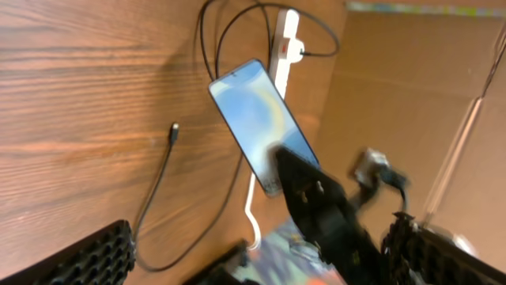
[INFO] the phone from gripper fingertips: 224 millimeters
